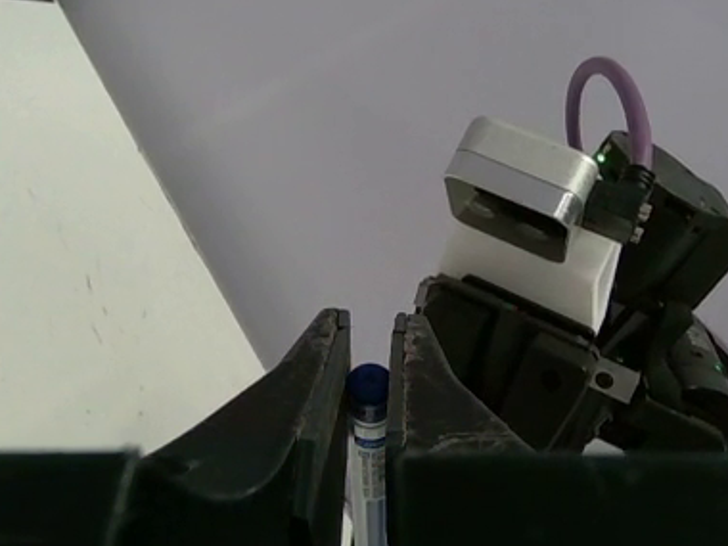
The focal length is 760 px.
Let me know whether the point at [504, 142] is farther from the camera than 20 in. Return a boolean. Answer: false
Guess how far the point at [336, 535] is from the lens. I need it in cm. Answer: 10.3 cm
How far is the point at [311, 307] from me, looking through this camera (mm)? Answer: 816 mm
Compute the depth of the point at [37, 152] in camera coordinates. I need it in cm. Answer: 60.9 cm
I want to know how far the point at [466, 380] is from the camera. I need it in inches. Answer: 9.4 in
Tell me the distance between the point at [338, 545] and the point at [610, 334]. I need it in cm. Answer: 24.4 cm
